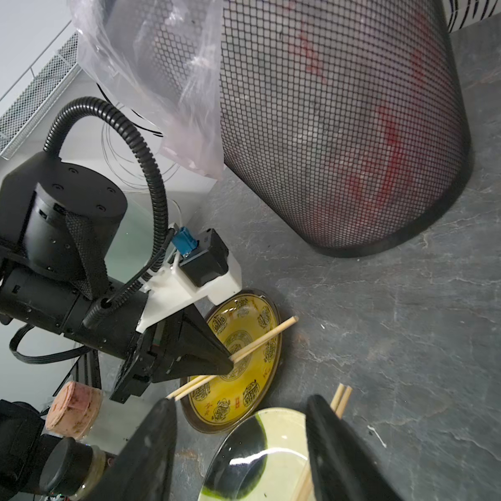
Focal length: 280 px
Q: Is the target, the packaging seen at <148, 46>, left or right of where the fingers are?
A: left
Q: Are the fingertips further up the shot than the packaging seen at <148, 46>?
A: no
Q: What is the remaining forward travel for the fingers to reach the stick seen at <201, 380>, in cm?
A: ~14.1 cm
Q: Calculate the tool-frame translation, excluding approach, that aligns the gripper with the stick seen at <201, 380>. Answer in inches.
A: 1.6 in left, 6.1 in down
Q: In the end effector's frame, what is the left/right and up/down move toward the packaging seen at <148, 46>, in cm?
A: 5.3 cm left, 11.3 cm up
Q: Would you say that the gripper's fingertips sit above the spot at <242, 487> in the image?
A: yes
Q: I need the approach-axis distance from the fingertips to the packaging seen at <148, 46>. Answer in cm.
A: ~12.6 cm
